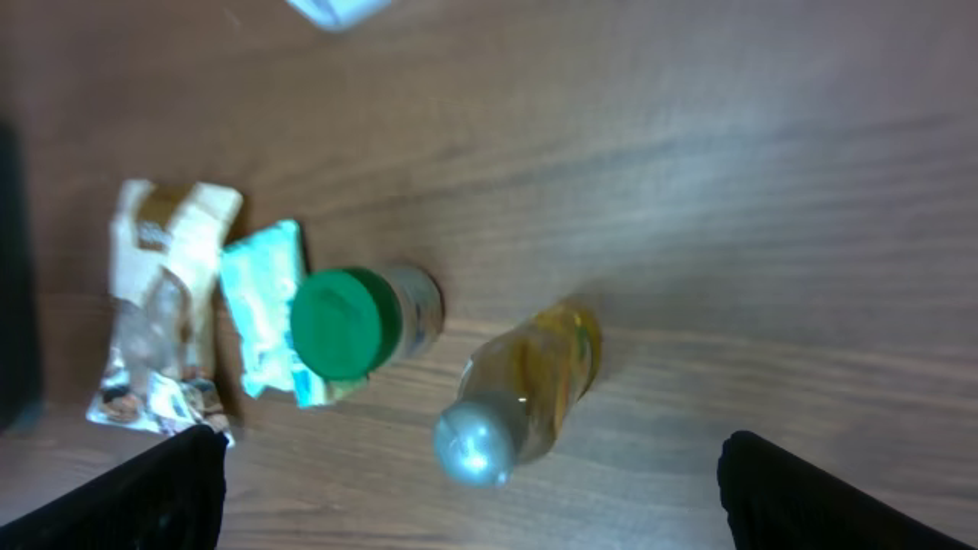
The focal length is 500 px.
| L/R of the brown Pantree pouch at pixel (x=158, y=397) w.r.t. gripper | left |
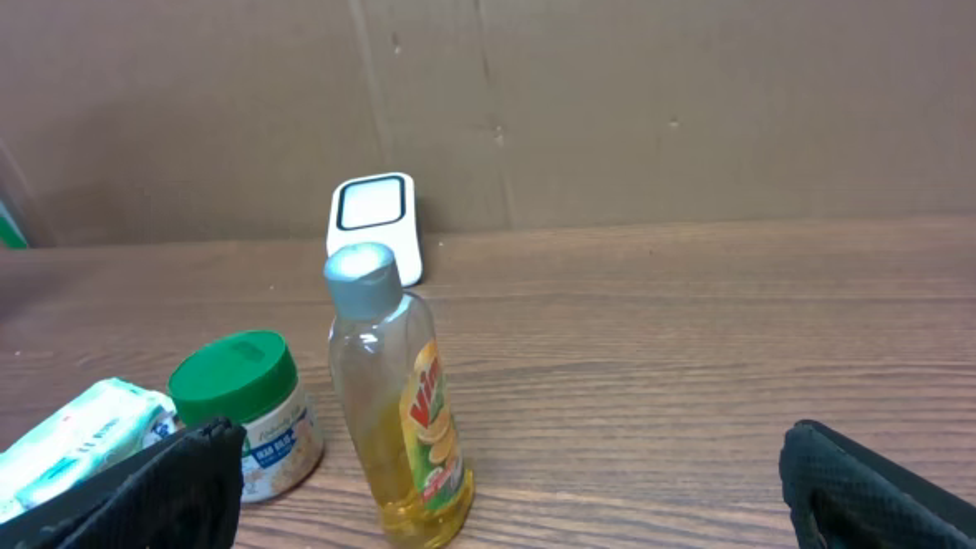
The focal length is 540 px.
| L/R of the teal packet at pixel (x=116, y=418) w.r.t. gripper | left |
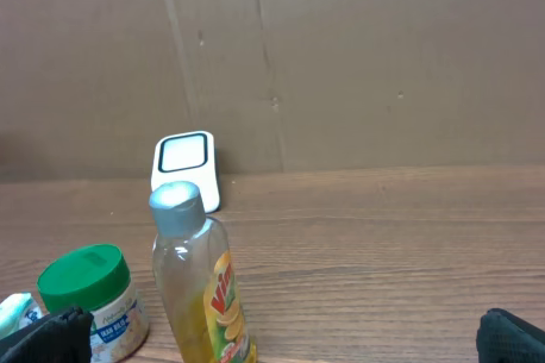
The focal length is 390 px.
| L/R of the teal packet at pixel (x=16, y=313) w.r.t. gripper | left |
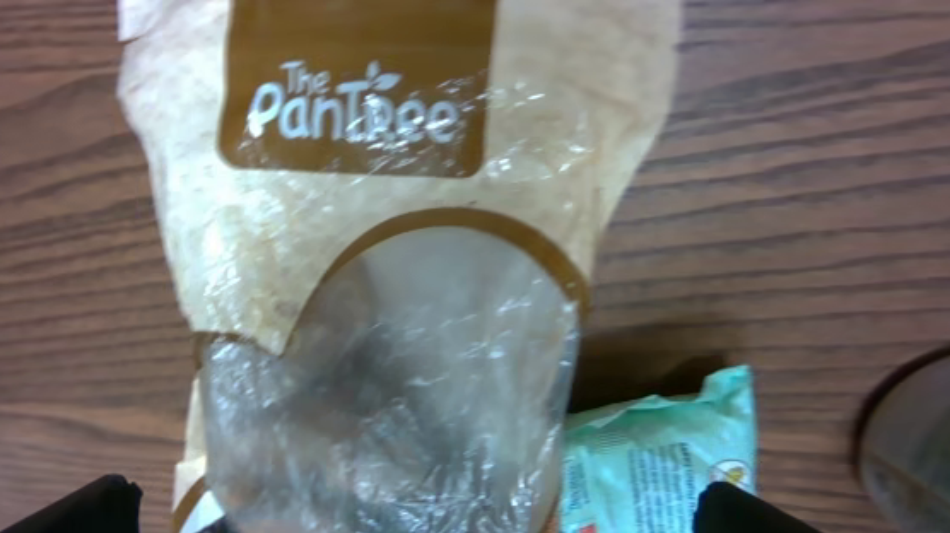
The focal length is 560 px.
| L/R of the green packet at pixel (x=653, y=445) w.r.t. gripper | right |
